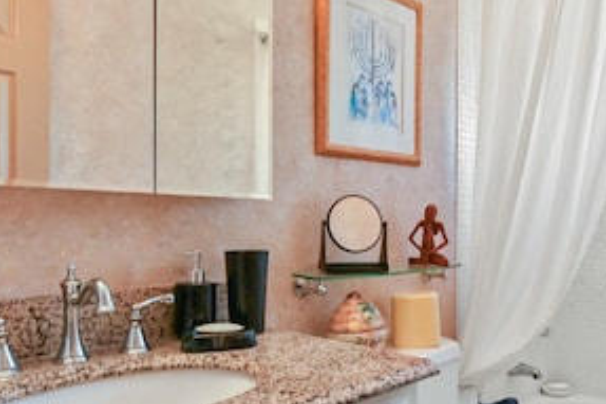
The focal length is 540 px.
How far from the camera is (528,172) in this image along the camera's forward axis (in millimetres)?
1677

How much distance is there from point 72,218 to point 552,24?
148 cm

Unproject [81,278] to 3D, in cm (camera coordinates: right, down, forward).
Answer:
(-43, 16, 121)

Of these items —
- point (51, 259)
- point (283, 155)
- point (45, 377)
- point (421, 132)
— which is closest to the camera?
point (45, 377)

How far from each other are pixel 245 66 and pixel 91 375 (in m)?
0.79

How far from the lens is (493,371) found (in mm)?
1682

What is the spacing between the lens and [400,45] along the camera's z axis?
1826 mm

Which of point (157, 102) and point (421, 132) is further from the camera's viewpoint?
point (421, 132)

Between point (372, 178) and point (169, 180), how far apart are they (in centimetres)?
68

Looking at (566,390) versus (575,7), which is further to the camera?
(566,390)

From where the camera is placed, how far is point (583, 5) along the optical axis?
1614 millimetres

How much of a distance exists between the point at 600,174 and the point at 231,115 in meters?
1.07

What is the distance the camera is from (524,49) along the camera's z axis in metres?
1.80

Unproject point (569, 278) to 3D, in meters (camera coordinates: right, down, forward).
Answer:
(0.84, 0.24, 1.57)

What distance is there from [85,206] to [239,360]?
1.49ft

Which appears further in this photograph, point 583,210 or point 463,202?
point 463,202

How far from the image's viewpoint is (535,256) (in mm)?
1644

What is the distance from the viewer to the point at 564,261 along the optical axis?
1.58 metres

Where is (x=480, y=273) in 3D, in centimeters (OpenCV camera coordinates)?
(63, 25, 181)

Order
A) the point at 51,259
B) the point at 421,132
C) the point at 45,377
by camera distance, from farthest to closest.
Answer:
the point at 421,132 → the point at 51,259 → the point at 45,377

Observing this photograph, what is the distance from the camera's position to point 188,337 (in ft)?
3.86

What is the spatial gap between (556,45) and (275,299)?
1183mm

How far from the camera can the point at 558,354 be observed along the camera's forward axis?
2370 mm
